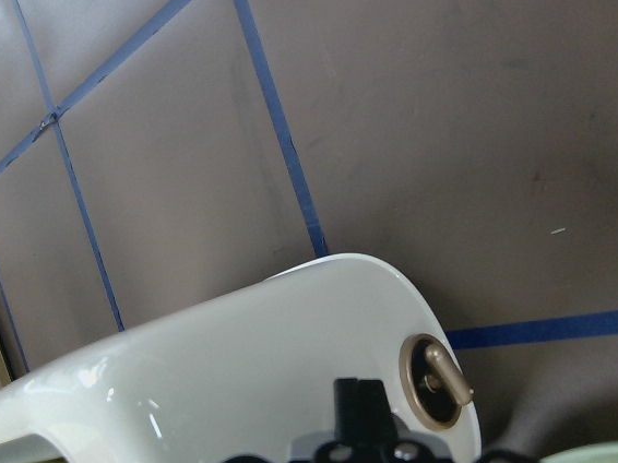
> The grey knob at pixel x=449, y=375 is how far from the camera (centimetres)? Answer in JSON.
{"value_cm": 21.3}
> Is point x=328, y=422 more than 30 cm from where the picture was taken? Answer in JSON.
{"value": false}
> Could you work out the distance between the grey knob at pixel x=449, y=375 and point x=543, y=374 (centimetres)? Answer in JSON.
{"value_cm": 5.0}
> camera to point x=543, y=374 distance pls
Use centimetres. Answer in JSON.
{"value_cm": 22.7}
